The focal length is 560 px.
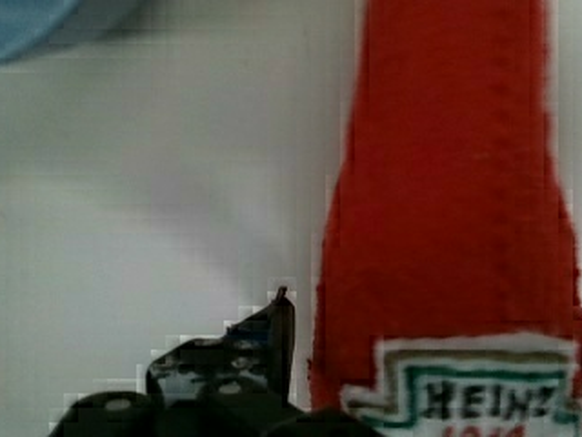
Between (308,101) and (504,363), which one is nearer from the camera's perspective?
(504,363)

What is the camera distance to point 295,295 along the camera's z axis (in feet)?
0.68

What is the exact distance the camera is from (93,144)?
20.4cm

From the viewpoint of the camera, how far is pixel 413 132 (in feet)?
0.49

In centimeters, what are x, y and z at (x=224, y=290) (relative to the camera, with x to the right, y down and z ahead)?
(-2.5, 2.7, 21.1)

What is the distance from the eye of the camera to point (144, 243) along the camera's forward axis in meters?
0.21

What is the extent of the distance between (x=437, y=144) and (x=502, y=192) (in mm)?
20

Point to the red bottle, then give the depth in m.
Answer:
[450, 210], 0.140 m

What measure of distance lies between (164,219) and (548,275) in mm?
132

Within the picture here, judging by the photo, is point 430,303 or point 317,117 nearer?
point 430,303

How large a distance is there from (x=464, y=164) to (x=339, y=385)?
0.06m

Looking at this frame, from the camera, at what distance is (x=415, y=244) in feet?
0.46

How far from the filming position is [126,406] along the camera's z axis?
9.4cm

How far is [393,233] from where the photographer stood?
0.471 ft

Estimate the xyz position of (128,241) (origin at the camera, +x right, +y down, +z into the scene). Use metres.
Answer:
(-0.060, 0.008, 0.211)

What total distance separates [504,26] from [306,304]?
0.371ft

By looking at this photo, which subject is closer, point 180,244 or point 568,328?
point 568,328

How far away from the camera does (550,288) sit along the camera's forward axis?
13.5cm
